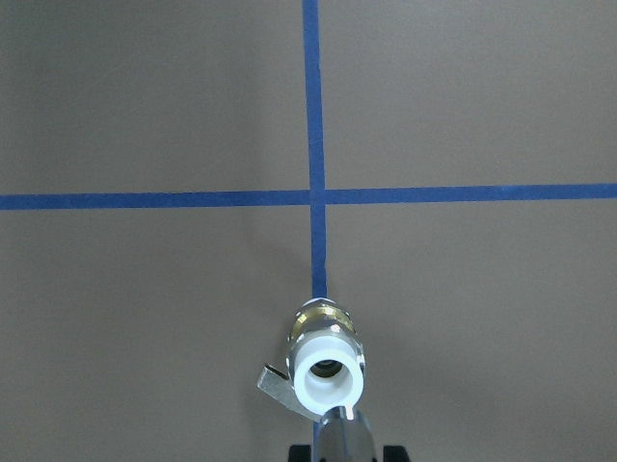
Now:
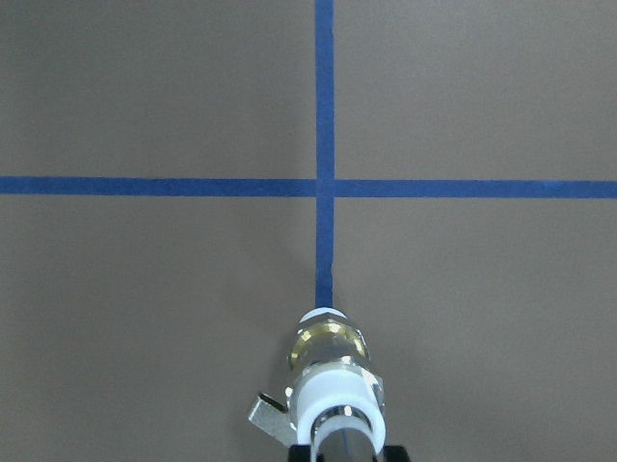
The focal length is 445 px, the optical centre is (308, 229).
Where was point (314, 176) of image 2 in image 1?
[308, 187]
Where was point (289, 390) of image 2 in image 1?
[289, 360]
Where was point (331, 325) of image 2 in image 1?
[323, 308]
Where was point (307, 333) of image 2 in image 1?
[303, 316]
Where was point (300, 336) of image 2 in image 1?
[297, 318]
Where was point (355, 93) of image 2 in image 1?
[340, 117]
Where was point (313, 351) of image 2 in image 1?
[310, 330]
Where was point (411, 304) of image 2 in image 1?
[393, 293]
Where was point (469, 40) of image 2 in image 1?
[434, 71]
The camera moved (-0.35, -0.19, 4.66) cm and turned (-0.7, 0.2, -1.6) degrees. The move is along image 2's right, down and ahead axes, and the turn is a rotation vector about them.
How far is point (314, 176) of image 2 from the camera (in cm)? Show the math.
Same point in image 1: (308, 187)
Lens distortion: small
Without the rotation = (308, 187) rotated by (0.7, -0.2, 1.6) degrees = (308, 182)
Parallax in x = 308 - 314 = -6 px, too small to triangulate
Depth ~ 24.6 cm
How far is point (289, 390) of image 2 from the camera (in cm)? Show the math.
Same point in image 1: (289, 360)
Lens distortion: small
Without the rotation = (289, 360) rotated by (0.7, -0.2, 1.6) degrees = (284, 354)
Parallax in y = 354 - 390 = -36 px
Pixels from centre = 354 - 229 = 125 px
Depth = (focal length * move down - pixels from centre * move ahead) / parallax = (445 * (-0.19) - 125 * 4.66) / (-36) = (-84.55 - 582.5) / (-36) = -667.05 / (-36) = 18.5 cm
